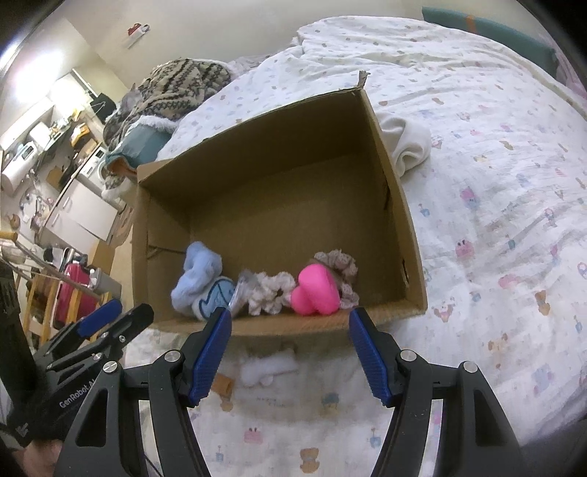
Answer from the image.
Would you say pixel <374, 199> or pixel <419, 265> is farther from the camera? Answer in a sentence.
Measured from the camera, the farther of pixel <374, 199> and pixel <419, 265> is pixel <374, 199>.
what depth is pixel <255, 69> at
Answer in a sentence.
The camera sees pixel <255, 69> at a depth of 69.8cm.
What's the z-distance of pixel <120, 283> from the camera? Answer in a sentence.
From the look of it, pixel <120, 283> is 142.3cm from the camera.
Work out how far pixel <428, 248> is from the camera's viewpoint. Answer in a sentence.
Pixel <428, 248> sits 21.2cm from the camera.
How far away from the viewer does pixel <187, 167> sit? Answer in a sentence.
The distance from the camera to pixel <187, 167> is 22.9cm.
